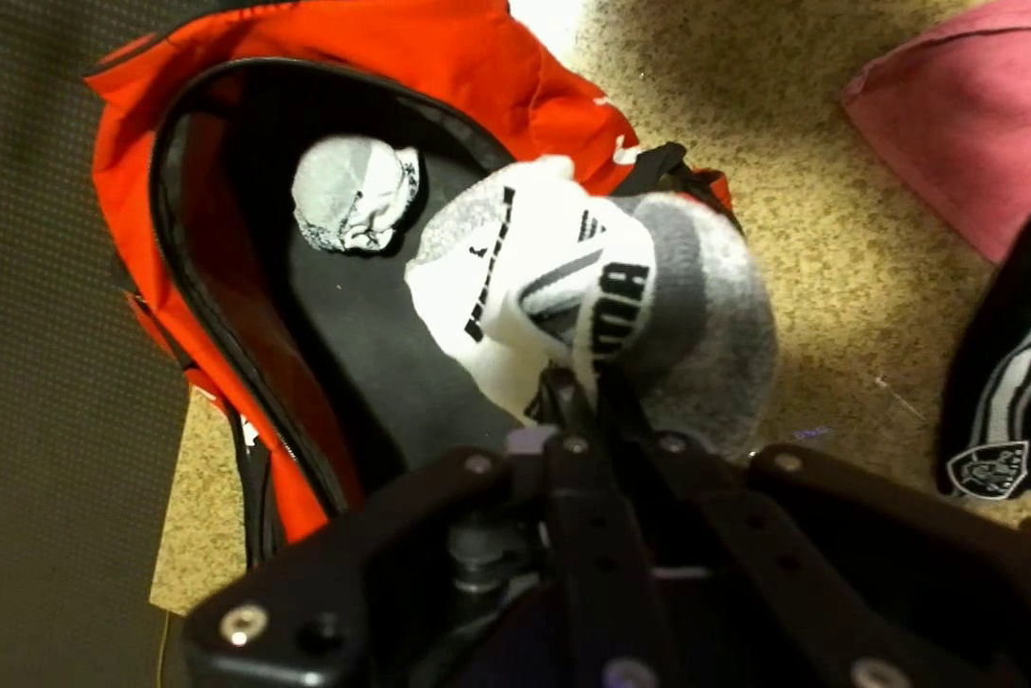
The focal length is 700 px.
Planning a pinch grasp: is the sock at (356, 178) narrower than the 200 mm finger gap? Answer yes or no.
yes

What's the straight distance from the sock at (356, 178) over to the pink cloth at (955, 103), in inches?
That's roughly 16 in.

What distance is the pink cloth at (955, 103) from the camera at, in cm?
The pink cloth at (955, 103) sits about 46 cm away.

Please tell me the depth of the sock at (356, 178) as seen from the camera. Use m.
0.49 m.

